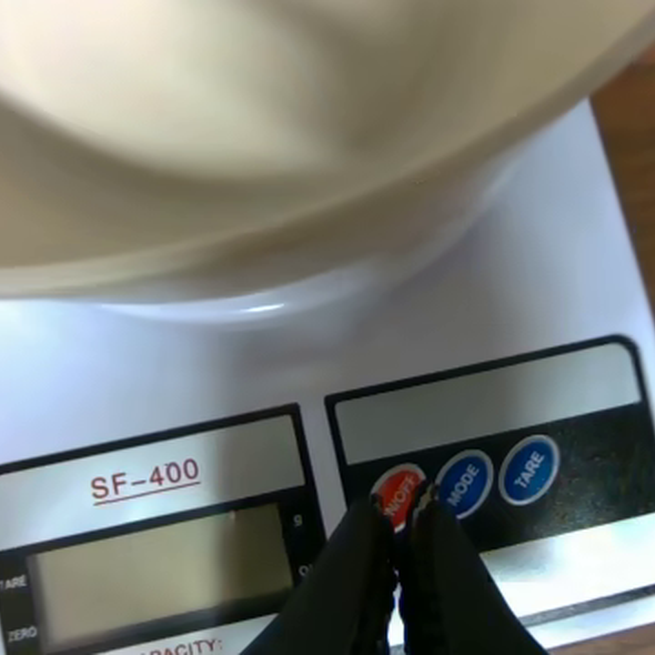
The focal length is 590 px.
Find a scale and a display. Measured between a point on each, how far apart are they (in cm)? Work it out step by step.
Scale: at (171, 444), depth ≈ 12.2 cm
Display: at (119, 583), depth ≈ 12.0 cm
Offset across the image ≈ 3.0 cm
Depth offset = 12.2 − 12.0 = 0.2 cm
Straight-line distance = √(offset across the image² + depth offset²) = √(3.0² + 0.2²) = 3.0 cm
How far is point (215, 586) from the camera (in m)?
0.121
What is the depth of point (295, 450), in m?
0.123
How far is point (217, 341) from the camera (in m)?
0.125
